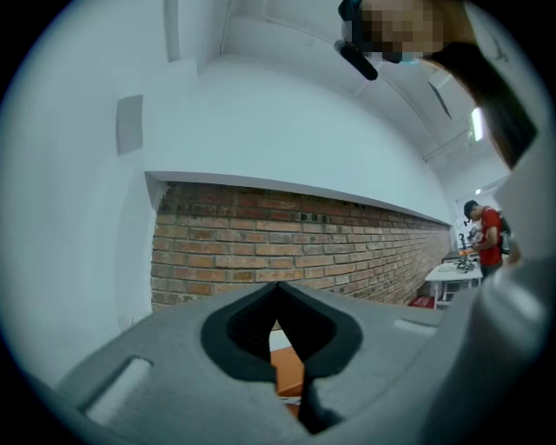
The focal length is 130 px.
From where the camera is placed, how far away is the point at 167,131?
0.429 metres

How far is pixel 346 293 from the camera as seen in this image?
0.654 m

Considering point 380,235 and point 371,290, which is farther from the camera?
point 380,235

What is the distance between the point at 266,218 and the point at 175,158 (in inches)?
18.97

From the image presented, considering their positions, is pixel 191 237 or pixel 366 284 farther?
pixel 366 284

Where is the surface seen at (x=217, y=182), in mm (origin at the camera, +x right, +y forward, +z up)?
(-256, 530, 166)

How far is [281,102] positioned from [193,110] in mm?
542

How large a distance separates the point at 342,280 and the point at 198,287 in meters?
0.735

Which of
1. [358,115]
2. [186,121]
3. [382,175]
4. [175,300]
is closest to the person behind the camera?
[175,300]

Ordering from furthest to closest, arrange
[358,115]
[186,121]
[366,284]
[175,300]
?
1. [358,115]
2. [366,284]
3. [186,121]
4. [175,300]

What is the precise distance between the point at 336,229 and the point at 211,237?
671 mm

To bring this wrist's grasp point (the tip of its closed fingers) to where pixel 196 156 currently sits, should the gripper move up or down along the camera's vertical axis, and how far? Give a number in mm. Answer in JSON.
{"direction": "up", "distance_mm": 310}

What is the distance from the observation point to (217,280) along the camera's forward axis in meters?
0.501

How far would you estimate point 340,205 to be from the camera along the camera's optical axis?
31.11 inches

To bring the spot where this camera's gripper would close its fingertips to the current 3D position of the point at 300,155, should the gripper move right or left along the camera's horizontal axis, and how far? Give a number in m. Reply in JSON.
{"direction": "right", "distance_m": 0.107}

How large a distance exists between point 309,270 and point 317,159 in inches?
22.62

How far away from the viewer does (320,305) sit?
0.210 ft

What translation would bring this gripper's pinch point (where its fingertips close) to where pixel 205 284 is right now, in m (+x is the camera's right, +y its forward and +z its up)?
(-0.308, 0.372, -0.219)

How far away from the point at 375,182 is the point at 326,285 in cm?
75.5

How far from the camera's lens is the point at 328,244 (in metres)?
0.696

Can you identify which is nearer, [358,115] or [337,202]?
[337,202]

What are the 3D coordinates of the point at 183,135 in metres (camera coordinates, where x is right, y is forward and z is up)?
(-0.415, 0.452, 0.381)

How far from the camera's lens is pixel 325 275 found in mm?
646

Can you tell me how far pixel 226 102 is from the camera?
1.842 ft

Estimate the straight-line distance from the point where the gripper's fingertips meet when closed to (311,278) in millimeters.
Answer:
589

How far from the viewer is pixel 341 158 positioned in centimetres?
70.1

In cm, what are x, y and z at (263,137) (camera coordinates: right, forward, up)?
(-6.3, 56.7, 39.6)
